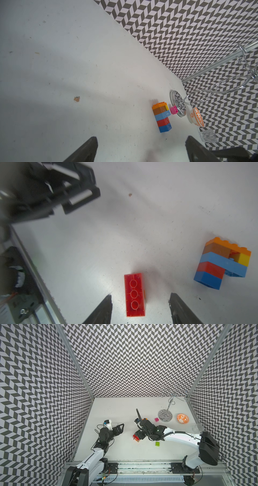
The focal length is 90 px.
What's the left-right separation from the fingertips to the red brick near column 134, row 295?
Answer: Left by 0.6 cm.
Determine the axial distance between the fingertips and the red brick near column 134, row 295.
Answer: About 4.1 cm.
